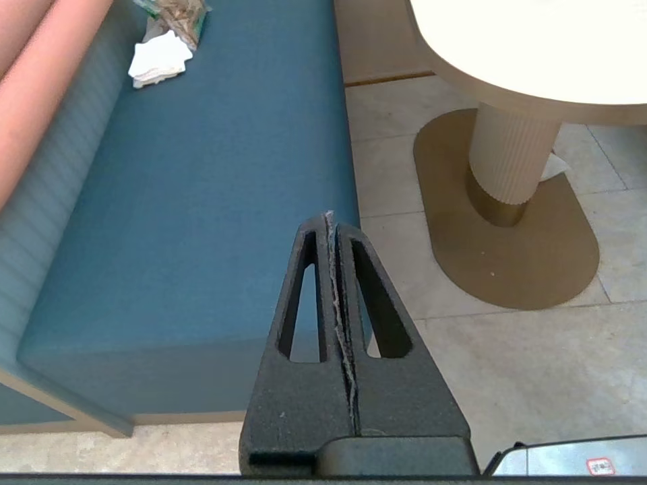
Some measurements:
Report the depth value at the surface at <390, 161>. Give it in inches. Close to 50.7 in.
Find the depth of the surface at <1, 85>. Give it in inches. Its depth is about 24.2 in.
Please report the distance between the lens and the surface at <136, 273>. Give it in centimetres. About 64.5 cm.
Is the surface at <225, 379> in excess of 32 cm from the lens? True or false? True
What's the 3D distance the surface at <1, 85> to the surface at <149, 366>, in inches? Somewhere around 18.6 in.
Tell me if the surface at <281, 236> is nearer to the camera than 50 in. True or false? True
